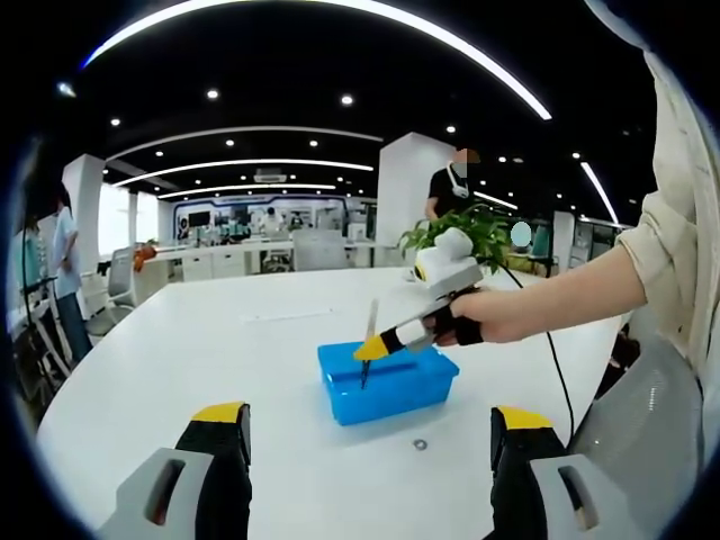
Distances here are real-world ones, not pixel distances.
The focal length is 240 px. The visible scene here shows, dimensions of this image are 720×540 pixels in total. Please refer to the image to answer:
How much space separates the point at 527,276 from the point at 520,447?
1689 mm

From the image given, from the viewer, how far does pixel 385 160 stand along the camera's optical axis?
11.778 ft

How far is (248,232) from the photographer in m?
4.643

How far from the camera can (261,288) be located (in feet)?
2.656

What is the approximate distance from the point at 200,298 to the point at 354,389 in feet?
2.208

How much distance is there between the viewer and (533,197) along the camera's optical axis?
403.6 cm

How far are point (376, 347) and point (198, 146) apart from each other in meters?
4.951

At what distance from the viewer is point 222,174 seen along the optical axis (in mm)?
4182

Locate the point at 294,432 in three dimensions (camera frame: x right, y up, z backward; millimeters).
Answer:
(-91, -161, -229)

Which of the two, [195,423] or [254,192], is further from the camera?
[254,192]

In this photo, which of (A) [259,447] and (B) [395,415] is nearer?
(A) [259,447]

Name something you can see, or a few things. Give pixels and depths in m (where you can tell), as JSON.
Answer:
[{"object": "dark ceiling", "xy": [282, 68]}, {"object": "leafy green plant", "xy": [478, 231], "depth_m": 0.688}]

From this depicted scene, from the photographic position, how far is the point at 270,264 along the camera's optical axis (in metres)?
4.421

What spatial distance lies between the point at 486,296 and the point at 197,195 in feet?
20.637

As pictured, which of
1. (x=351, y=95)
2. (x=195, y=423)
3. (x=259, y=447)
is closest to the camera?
(x=195, y=423)

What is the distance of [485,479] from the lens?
0.164 meters

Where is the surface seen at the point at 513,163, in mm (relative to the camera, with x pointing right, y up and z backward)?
(2626, 2425, -3397)

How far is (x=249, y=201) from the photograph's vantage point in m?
4.521
